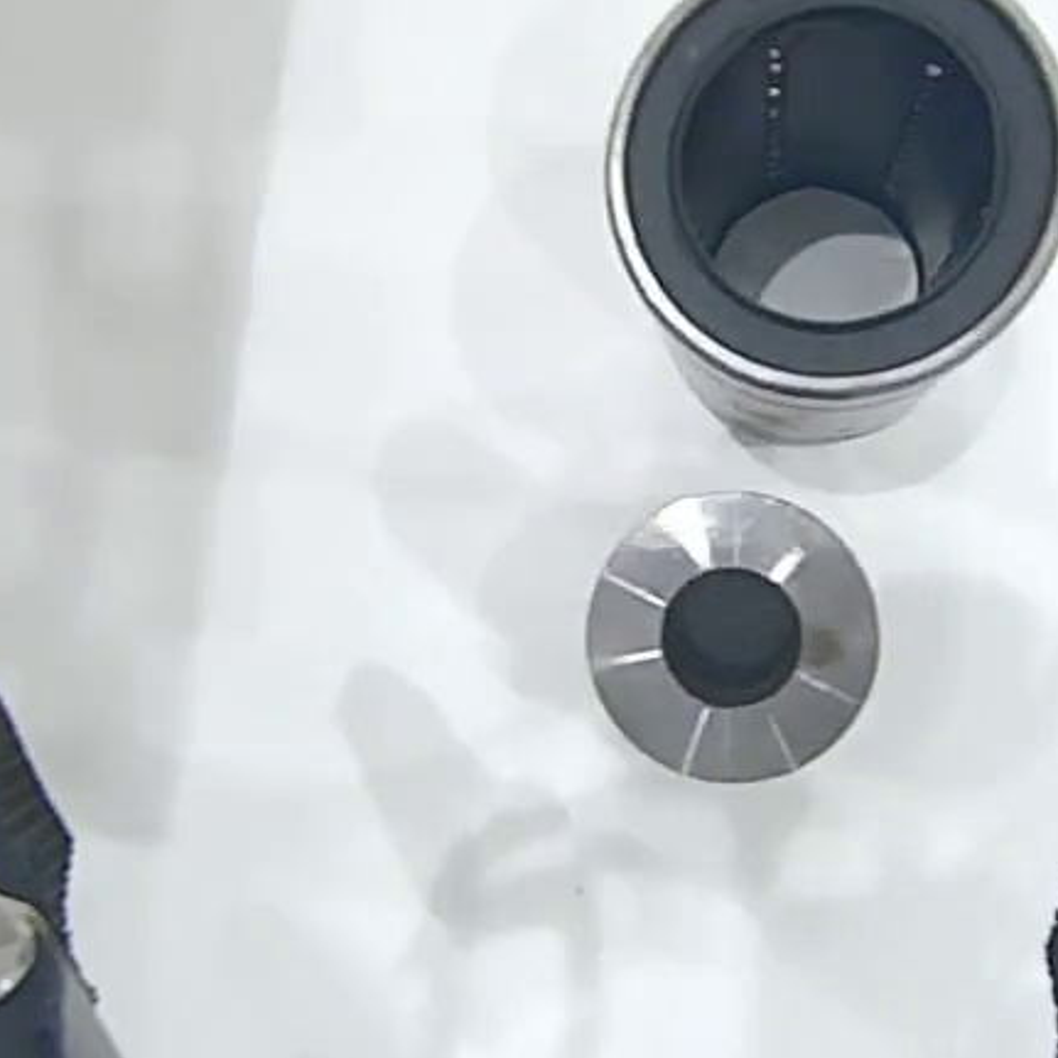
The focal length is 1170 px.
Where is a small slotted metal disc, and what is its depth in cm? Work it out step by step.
Location: (732, 622)
Edges: (587, 637), (877, 637)
Apparent span = 877 - 587 = 290 px
Real span: about 3.7 cm
Distance from the camera = focal length * real span / apparent span = 1170 * 3.7 / 290 = 14.9 cm
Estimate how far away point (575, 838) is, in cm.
20.3
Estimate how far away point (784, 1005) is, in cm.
19.8
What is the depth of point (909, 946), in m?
0.20
